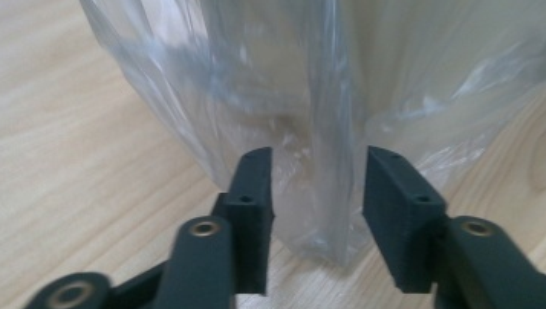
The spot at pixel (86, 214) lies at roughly 0.163 meters from the camera.
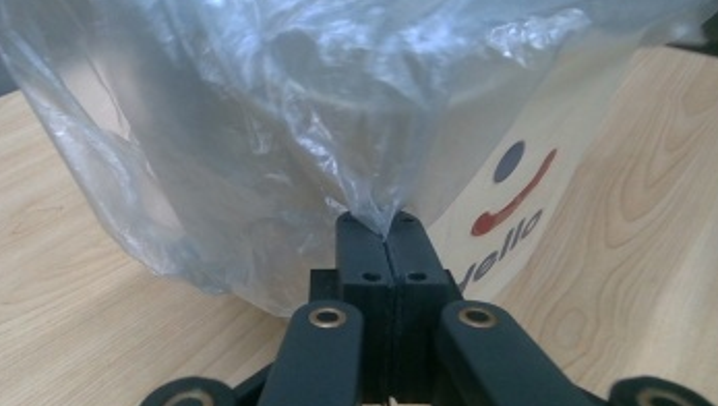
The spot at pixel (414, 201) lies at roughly 0.119 meters from the camera.
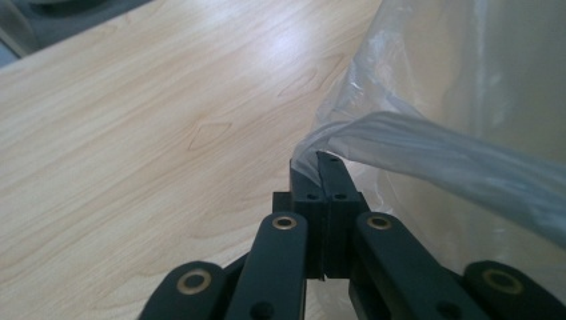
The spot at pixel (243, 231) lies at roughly 0.147 meters from the camera.
